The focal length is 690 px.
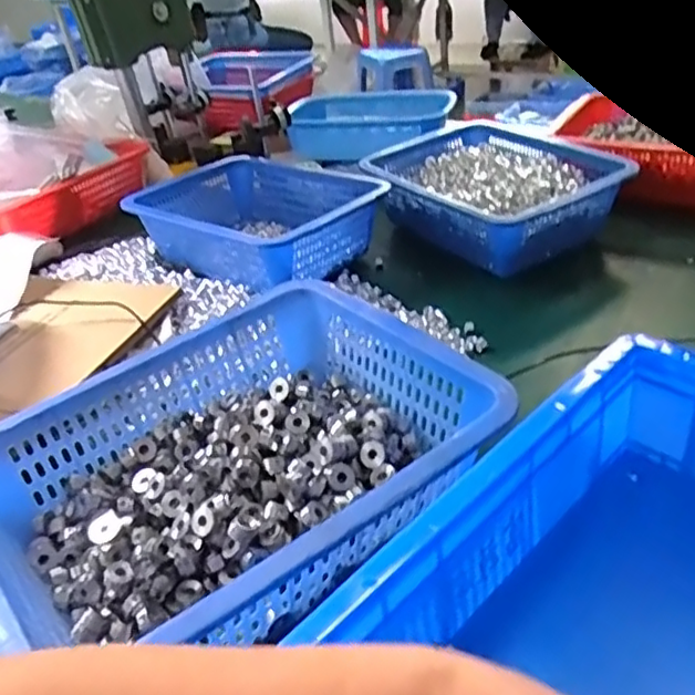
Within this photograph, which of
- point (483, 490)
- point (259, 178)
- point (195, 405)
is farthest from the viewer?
point (259, 178)

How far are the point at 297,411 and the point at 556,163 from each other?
21.06 inches

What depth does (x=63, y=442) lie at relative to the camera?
55.4 centimetres

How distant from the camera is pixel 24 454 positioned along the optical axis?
0.54 metres

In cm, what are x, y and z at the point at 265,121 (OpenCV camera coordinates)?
(-12.3, -33.8, 103.0)

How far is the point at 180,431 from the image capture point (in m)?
0.57

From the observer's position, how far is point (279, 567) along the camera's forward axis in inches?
15.36

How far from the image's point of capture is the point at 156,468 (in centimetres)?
55.6

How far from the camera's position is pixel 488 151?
96.0cm

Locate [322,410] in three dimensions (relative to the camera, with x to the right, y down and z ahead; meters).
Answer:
(-0.021, 0.052, 0.579)

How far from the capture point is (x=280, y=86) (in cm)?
126.3

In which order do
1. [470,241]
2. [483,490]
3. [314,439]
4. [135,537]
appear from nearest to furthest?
[483,490] → [135,537] → [314,439] → [470,241]

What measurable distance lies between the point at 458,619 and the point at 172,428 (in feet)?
0.89

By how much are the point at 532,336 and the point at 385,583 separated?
0.50m

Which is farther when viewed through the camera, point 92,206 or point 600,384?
point 92,206

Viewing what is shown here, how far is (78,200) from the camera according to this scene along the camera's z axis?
41.06 inches

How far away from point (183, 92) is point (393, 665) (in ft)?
3.80

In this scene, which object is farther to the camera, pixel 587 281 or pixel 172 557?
pixel 587 281

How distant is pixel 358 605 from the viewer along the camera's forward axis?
0.37 metres

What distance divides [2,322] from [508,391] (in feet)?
1.85

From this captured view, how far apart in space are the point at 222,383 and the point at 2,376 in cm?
23.7

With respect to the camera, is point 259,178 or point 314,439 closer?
point 314,439

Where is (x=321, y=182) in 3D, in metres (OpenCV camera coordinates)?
(-0.039, -0.245, 1.023)
